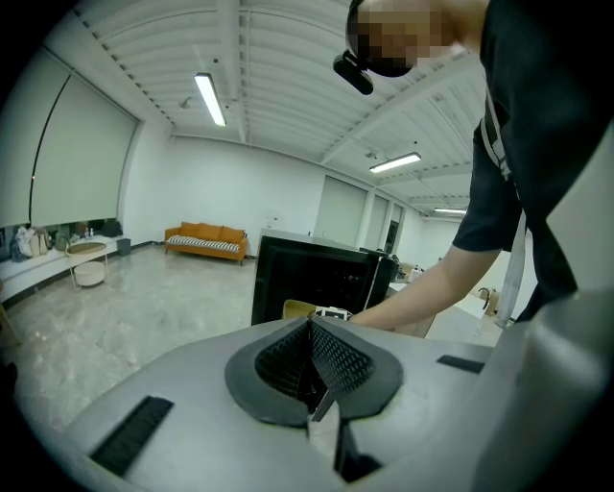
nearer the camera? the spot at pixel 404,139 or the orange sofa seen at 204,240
the spot at pixel 404,139
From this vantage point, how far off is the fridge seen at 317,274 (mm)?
495mm
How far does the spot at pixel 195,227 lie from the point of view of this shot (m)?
2.905m
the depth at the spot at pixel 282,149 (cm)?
321.0cm
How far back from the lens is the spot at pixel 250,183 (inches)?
130.1in
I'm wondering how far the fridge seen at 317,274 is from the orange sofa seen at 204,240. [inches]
129.4in
